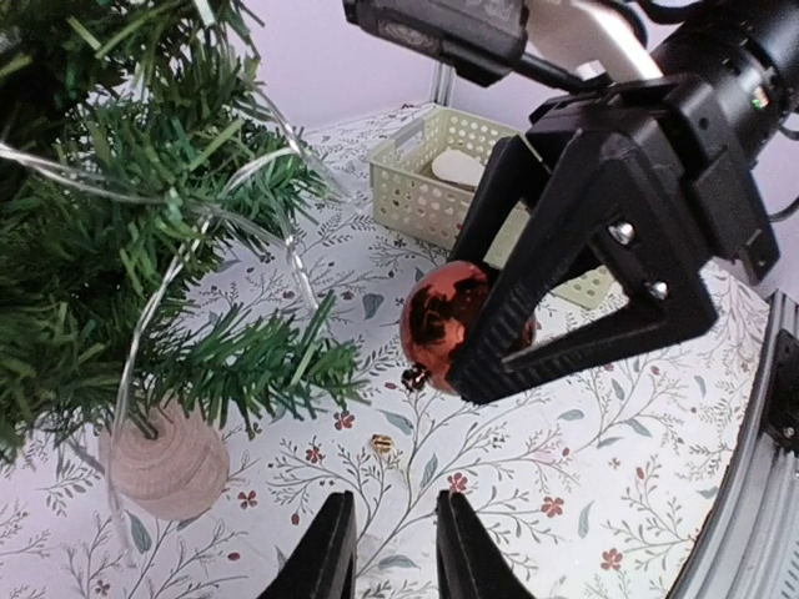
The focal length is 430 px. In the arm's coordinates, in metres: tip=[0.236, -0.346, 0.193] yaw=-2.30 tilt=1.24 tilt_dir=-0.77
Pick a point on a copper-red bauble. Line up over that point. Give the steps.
Copper-red bauble: pixel (445, 302)
Spot straight below the gripper: (365, 587)
Offset right in the picture ≈ 0.014 m
Offset up in the picture ≈ 0.061 m
Picture right, in the arm's axes = (cos(yaw), sin(yaw)) = (cos(-2.30), sin(-2.30)) = (-0.666, -0.746)
Picture up, in the arm's axes = (-sin(yaw), cos(yaw)) = (0.746, -0.666)
Move = offset right * picture right + offset up * picture up = 0.014 * (-0.666, -0.746) + 0.061 * (0.746, -0.666) = (0.036, -0.051) m
Goal = tip + move = (0.236, -0.346) + (0.036, -0.051) = (0.272, -0.397) m
Length of the move = sqrt(0.036^2 + (-0.051)^2) = 0.062 m
Lined up before the move (within 0.02 m)? 0.062 >= 0.02, so no
